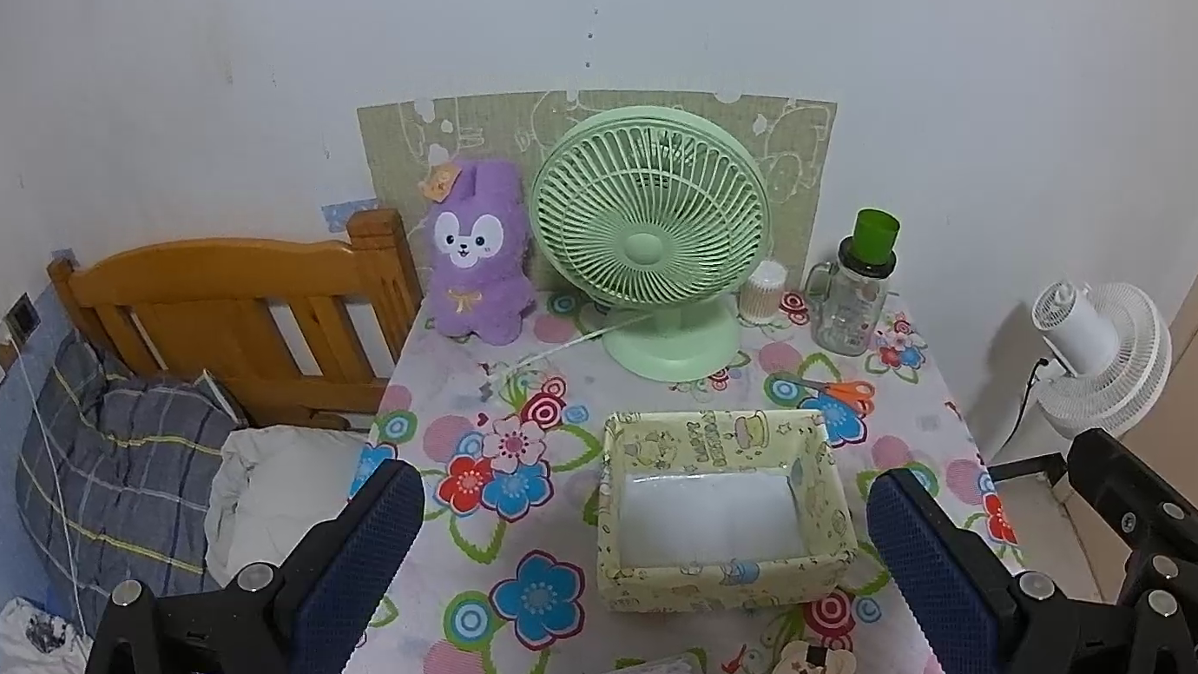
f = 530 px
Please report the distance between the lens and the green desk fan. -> 425 mm
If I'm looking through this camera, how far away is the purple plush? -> 601 mm
